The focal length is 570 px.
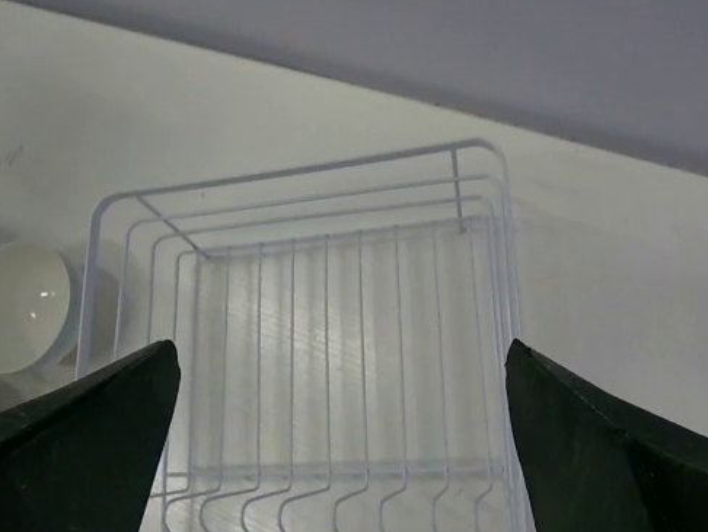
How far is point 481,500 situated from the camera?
41.9 cm

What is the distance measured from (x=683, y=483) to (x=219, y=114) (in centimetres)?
56.7

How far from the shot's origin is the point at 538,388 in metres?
0.121

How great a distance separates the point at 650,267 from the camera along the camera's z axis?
1.426ft

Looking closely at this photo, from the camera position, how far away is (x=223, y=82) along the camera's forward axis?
23.06 inches

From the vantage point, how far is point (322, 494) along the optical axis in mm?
450

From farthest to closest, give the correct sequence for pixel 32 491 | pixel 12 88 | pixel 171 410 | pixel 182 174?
pixel 12 88 > pixel 182 174 > pixel 171 410 > pixel 32 491

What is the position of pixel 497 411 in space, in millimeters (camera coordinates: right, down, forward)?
(110, 112, 434)

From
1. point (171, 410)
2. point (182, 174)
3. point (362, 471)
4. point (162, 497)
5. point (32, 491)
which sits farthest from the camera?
point (182, 174)

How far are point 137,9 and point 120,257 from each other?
0.871ft

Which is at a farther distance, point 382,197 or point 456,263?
point 382,197

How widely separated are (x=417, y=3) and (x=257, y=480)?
38.7cm

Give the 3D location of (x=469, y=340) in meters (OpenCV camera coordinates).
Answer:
(0.092, 0.059, 0.454)

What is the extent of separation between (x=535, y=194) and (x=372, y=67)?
0.186m

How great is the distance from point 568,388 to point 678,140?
40.6 cm

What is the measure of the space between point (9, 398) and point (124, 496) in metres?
0.523

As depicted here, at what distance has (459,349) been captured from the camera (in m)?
0.454

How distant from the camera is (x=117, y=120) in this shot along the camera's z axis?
606 mm

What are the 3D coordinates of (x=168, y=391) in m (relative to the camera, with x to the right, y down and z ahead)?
(-0.047, 0.031, 0.143)

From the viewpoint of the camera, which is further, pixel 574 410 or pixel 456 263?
pixel 456 263

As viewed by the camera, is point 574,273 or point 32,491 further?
point 574,273

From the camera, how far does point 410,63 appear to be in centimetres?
48.9

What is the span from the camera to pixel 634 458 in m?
0.077
